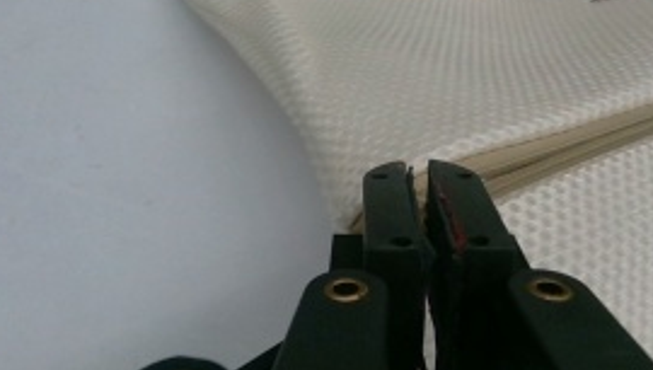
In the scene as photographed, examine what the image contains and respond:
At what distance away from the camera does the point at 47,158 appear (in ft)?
0.788

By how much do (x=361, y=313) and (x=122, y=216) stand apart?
18.0cm

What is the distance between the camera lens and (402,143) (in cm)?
15.9

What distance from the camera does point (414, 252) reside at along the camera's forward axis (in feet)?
0.259

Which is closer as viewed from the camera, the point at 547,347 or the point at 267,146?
the point at 547,347

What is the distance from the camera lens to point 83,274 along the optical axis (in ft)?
0.685

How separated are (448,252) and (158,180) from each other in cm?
18.0

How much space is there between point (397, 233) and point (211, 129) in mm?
186

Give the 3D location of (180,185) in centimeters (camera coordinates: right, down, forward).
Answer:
(-6.3, 0.0, 23.4)

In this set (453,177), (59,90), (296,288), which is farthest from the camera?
(59,90)

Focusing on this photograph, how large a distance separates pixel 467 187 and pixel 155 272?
0.495 feet

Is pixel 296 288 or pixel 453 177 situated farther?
pixel 296 288

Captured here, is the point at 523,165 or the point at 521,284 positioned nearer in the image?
the point at 521,284

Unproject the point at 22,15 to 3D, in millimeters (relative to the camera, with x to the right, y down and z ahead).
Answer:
(-164, -92, 295)

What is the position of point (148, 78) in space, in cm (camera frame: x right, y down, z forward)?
(-8.9, -5.4, 27.2)

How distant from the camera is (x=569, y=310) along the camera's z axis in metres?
0.065

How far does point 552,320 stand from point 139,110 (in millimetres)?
235

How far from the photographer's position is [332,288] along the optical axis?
74 millimetres

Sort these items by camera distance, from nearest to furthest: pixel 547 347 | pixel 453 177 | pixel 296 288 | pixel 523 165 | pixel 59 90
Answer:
pixel 547 347 → pixel 453 177 → pixel 523 165 → pixel 296 288 → pixel 59 90

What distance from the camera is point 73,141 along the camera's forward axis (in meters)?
0.246

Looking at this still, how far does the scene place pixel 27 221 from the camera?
0.727 feet

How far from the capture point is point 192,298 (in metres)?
0.205

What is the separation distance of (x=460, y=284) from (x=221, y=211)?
0.536ft
